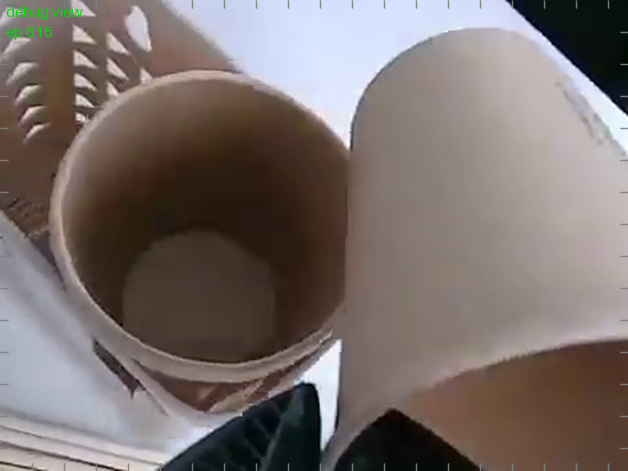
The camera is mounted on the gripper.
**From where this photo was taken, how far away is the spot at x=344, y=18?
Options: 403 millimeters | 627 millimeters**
403 millimeters

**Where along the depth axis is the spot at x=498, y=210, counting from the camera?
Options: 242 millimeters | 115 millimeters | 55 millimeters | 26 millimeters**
115 millimeters

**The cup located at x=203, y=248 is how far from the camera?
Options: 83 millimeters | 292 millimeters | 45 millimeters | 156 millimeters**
292 millimeters

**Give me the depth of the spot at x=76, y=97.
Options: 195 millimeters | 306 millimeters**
306 millimeters

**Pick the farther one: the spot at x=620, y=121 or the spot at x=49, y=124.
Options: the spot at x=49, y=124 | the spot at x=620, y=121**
the spot at x=620, y=121

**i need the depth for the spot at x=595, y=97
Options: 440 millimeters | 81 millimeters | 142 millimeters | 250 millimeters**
440 millimeters

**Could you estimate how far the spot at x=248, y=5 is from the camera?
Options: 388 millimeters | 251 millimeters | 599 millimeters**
388 millimeters

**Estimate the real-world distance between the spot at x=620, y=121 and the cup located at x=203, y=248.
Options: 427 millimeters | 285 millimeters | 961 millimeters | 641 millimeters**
285 millimeters

